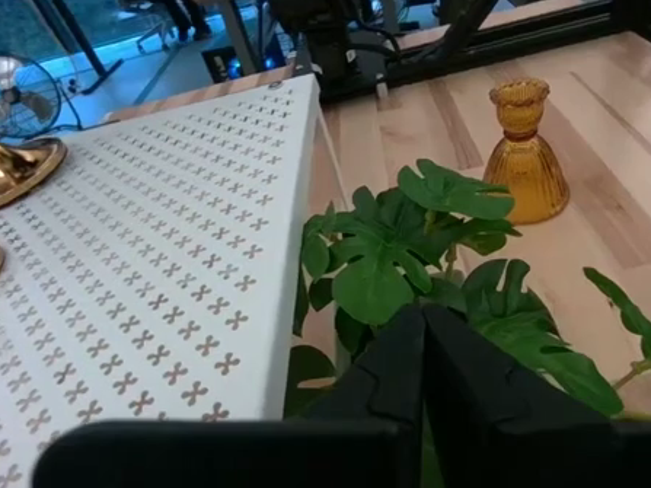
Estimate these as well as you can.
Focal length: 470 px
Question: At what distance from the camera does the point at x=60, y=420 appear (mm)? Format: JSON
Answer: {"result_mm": 148}

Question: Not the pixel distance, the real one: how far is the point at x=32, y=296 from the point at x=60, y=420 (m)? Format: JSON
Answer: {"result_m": 0.077}

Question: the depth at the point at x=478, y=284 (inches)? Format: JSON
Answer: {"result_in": 7.9}

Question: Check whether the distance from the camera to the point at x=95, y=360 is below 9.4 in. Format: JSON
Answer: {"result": true}

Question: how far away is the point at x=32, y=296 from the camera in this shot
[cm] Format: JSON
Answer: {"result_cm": 20.6}

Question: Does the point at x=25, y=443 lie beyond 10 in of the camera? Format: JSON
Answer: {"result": false}

